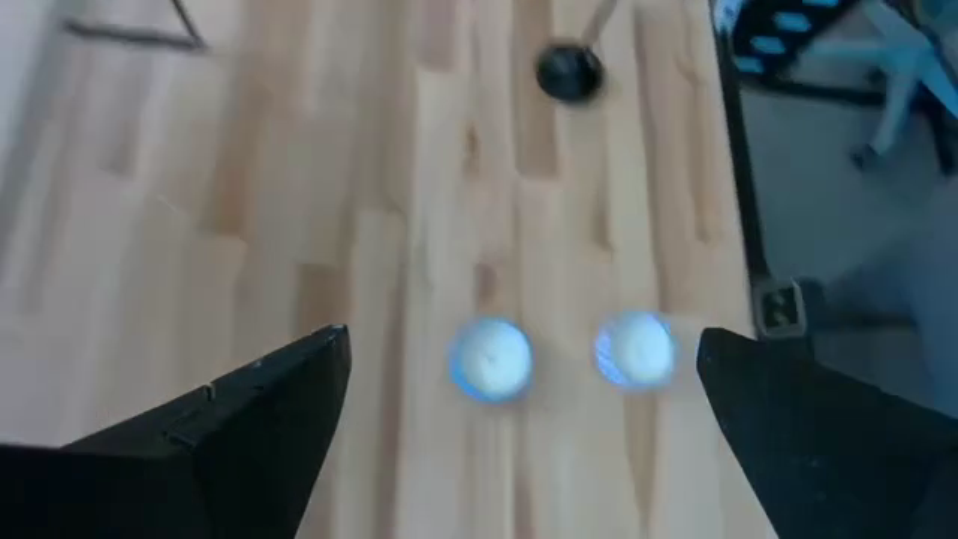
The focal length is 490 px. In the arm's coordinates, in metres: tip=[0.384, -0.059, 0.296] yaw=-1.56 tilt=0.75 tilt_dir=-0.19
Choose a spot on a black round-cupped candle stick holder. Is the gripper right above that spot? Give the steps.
Black round-cupped candle stick holder: at (571, 72)
Going straight down, the gripper lands at: (428, 435)
Gap right in the picture ≈ 0.120 m
Gap up in the picture ≈ 0.327 m
Picture right, in the arm's axes = (cos(yaw), sin(yaw)) = (cos(-1.56), sin(-1.56)) = (0.011, -1.000)
Picture up, in the arm's axes = (-sin(yaw), cos(yaw)) = (1.000, 0.011)
Move = gap right × picture right + gap up × picture up = 0.120 × (0.011, -1.000) + 0.327 × (1.000, 0.011) = (0.328, -0.116) m
Target = tip + move = (0.384, -0.059) + (0.328, -0.116) = (0.712, -0.175) m
Length of the move = √(0.328² + (-0.116)²) = 0.348 m
Lined up (within 0.02 m)? 0.348 ≥ 0.02, so no
